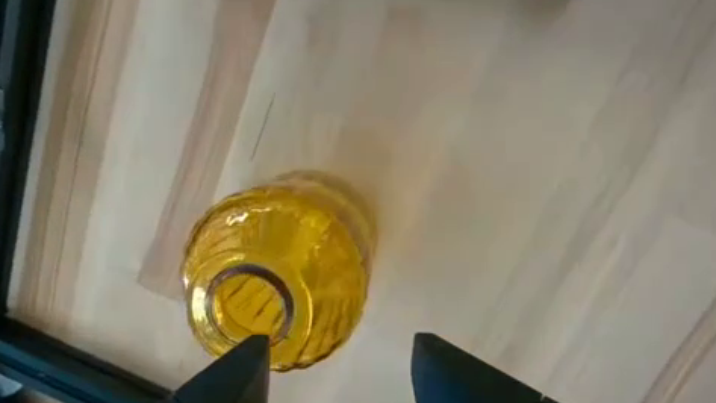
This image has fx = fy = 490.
Is the amber-yellow vase at pixel [276, 291] left or right of the robot hand? Reply in plain English.
Left!
Still short of the amber-yellow vase at pixel [276, 291] after the jaws advance 10 mm straight ahead? True or false?
True
